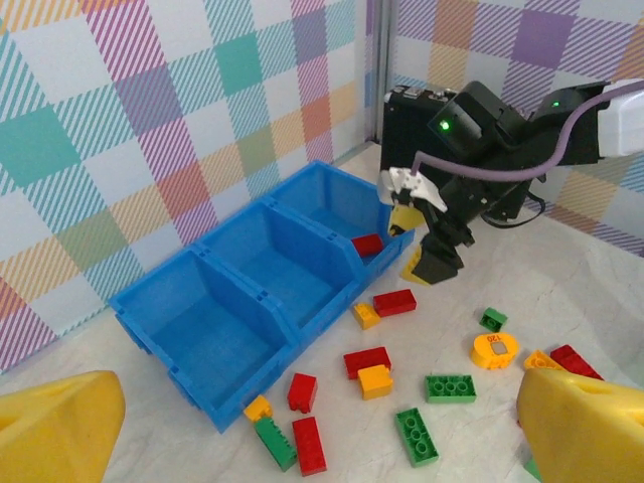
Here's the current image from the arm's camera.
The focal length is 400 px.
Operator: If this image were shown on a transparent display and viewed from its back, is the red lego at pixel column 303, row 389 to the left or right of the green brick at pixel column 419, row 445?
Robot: Right
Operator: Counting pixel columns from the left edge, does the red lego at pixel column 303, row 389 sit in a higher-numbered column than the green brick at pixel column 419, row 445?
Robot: No
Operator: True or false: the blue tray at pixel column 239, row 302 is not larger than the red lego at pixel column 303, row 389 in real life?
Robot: False
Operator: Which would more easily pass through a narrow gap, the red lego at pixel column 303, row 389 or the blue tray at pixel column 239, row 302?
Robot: The red lego
